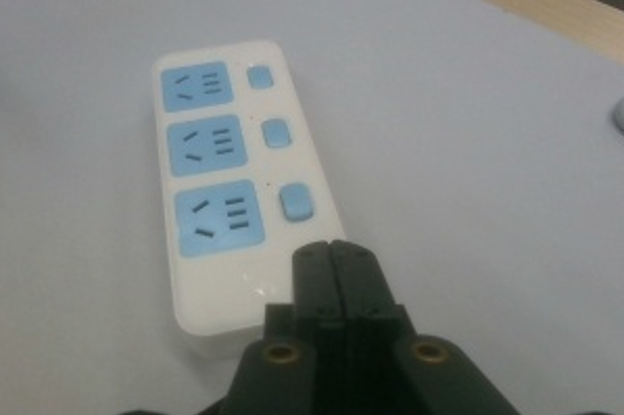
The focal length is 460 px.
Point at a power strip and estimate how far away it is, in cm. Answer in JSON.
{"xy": [249, 199], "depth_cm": 19.2}
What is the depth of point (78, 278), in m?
0.21
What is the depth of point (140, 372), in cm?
18.5
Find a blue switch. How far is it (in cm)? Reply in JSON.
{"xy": [297, 205], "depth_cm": 18.9}
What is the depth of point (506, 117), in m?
0.26
